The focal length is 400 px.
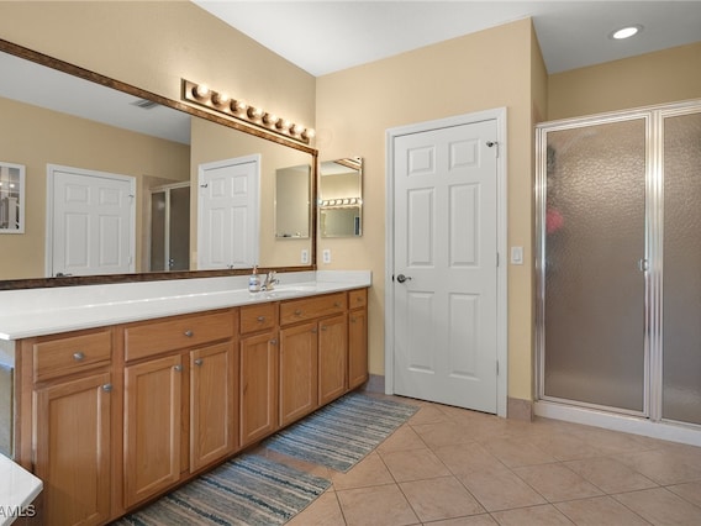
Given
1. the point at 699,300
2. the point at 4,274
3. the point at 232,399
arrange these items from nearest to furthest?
the point at 4,274
the point at 232,399
the point at 699,300

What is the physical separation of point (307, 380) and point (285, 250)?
1.07 metres

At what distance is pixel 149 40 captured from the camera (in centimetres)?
222

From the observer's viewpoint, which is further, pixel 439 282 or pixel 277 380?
pixel 439 282

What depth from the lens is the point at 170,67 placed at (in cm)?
234

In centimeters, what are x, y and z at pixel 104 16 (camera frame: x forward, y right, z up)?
(200, -125, 125)

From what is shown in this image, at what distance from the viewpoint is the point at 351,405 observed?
2.96 metres

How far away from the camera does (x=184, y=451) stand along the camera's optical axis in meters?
1.80

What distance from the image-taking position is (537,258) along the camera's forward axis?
281cm

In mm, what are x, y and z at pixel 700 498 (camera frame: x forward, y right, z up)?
(1854, 1608, -1081)

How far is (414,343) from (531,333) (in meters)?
0.84

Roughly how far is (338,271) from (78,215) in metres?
1.96

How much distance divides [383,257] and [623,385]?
1825mm

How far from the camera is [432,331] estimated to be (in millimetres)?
3014

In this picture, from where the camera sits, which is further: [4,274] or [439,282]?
[439,282]

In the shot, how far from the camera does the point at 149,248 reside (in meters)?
2.19

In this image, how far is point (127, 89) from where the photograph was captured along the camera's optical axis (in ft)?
6.93

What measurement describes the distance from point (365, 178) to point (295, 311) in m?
1.38

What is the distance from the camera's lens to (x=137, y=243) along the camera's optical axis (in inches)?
83.8

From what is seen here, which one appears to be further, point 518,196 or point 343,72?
point 343,72

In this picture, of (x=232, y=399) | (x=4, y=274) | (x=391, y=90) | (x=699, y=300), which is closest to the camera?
(x=4, y=274)

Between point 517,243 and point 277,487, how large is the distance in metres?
2.07

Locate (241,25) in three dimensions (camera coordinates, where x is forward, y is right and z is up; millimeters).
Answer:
(2712, -747, 1621)
